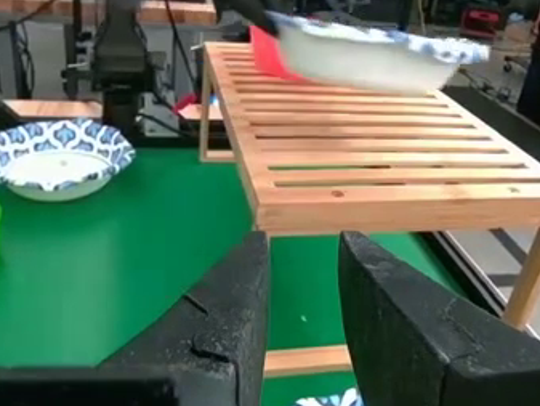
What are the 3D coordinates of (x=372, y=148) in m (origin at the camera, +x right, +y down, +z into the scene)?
(0.079, -0.043, 0.401)

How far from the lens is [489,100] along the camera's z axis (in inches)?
139.79

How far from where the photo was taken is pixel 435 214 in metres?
0.349

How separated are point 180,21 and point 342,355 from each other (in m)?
1.030

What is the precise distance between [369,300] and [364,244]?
0.015m

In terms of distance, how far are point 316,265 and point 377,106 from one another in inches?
6.74

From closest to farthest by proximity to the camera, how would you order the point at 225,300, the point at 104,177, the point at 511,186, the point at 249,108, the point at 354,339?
the point at 225,300 → the point at 354,339 → the point at 511,186 → the point at 249,108 → the point at 104,177

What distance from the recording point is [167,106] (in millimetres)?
732

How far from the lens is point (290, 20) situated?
14.09 inches

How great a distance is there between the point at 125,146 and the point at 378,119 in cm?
30.9

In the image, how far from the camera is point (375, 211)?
13.36 inches

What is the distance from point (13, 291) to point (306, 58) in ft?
1.058

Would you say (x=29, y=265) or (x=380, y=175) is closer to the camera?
(x=380, y=175)

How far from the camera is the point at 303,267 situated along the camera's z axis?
1.740 feet

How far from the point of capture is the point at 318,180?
35.1 cm

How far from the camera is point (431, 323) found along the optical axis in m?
0.069

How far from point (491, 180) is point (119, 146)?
415mm

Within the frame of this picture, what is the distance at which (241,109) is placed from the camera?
0.447 meters

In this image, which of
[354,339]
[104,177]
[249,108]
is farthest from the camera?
[104,177]

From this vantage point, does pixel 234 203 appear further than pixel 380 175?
Yes

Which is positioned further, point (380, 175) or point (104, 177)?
point (104, 177)

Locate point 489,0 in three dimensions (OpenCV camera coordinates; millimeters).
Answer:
(969, -893, 2240)

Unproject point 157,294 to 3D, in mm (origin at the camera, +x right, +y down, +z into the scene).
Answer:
(-102, 82, 473)
